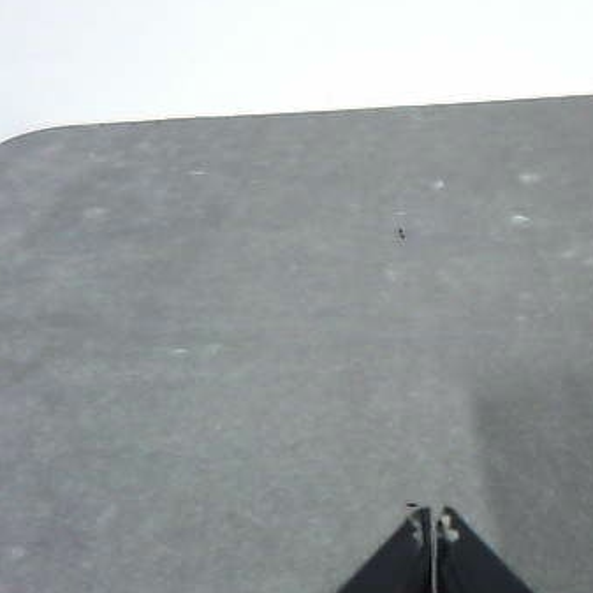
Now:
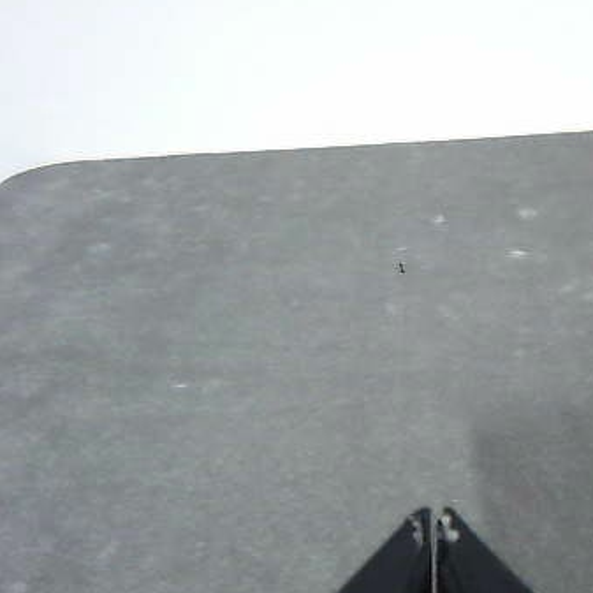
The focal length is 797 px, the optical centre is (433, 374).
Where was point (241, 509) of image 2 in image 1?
[241, 474]
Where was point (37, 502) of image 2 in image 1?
[35, 467]
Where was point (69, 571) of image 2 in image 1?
[68, 535]
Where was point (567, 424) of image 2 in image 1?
[569, 390]
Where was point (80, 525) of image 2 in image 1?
[78, 490]
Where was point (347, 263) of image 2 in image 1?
[346, 228]
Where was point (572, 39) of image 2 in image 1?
out of view
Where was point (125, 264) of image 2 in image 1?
[121, 229]
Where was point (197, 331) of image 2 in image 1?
[195, 297]
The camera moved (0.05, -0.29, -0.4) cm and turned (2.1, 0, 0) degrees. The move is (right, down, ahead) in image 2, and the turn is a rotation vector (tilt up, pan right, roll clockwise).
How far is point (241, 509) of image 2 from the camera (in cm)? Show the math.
In image 1: (241, 474)
Lens distortion: small
With the camera's turn undone = (241, 474) rotated by (-2.1, 0, 0) degrees = (240, 504)
Parallax in y = 504 - 509 = -5 px, too small to triangulate
Depth ≈ 32.0 cm
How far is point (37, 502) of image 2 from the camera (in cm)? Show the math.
In image 1: (35, 467)
Lens distortion: small
With the camera's turn undone = (35, 467) rotated by (-2.1, 0, 0) degrees = (33, 497)
Parallax in y = 497 - 502 = -5 px, too small to triangulate
Depth ≈ 32.9 cm
